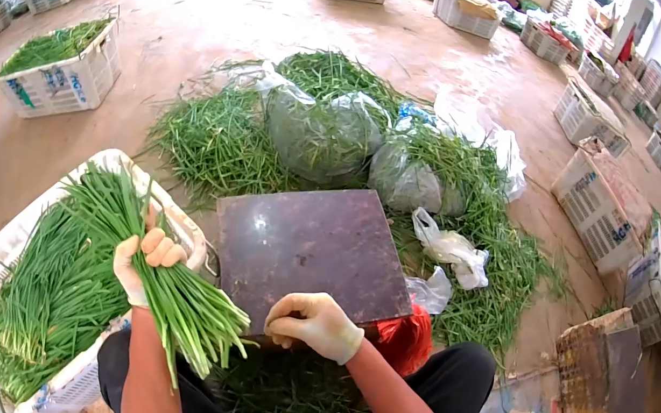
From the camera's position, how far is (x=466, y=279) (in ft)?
3.499

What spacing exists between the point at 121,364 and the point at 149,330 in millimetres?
81

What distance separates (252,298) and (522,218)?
51.45 inches

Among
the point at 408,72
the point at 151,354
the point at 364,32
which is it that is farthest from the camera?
the point at 364,32

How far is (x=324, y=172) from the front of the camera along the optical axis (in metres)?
1.193

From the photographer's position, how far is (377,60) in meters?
1.965

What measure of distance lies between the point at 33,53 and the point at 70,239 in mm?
1221

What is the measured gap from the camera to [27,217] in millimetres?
577

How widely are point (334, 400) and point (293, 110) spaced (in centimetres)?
90.0

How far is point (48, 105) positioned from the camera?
117.0 cm

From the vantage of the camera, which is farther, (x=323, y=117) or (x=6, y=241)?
(x=323, y=117)

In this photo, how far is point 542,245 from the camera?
134.7 cm

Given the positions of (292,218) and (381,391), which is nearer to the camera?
(381,391)

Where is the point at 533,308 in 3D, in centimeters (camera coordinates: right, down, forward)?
(87.6, 37.5, 114.5)

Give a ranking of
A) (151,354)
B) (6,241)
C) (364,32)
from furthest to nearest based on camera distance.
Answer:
(364,32)
(6,241)
(151,354)

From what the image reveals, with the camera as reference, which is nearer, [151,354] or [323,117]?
[151,354]

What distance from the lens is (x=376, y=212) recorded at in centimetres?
90.5

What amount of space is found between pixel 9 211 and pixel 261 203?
3.965ft

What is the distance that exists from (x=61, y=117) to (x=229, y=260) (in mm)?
1382

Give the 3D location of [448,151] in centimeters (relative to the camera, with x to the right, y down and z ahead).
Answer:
(43.1, -20.4, 113.3)

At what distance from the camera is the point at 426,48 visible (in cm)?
224.5

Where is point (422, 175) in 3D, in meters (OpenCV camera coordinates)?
(0.321, -0.112, 1.115)

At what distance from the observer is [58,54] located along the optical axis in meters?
1.017
